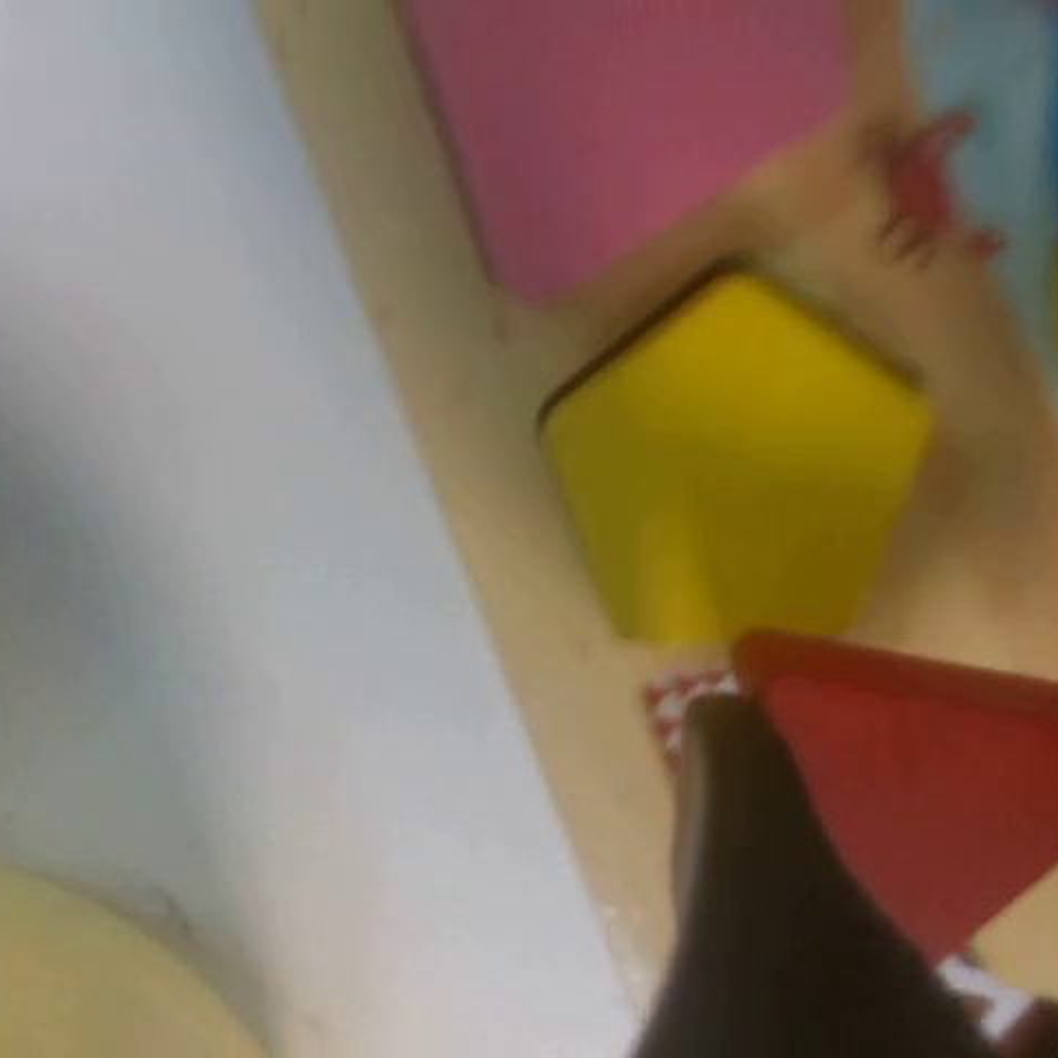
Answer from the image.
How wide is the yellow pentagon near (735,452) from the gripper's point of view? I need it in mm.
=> 38 mm
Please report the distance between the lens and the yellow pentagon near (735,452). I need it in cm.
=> 14.0 cm
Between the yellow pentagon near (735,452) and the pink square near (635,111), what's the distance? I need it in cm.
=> 3.6 cm
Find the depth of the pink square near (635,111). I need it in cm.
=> 13.0 cm
